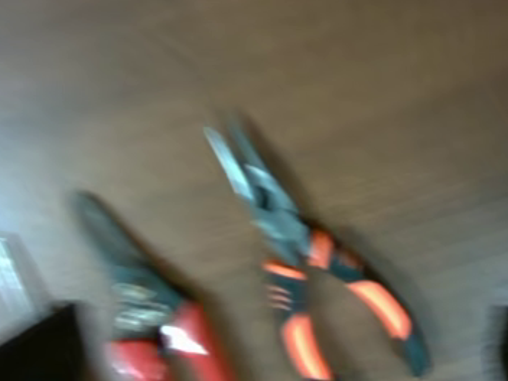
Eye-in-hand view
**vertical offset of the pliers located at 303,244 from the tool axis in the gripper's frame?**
For the arm to point straight at the pliers located at 303,244, its up/down shift in the gripper's own frame is 6.6 cm down.

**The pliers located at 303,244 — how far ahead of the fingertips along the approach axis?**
To be level with the pliers located at 303,244, the gripper must still advance 12.1 cm.

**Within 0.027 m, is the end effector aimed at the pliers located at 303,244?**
No.

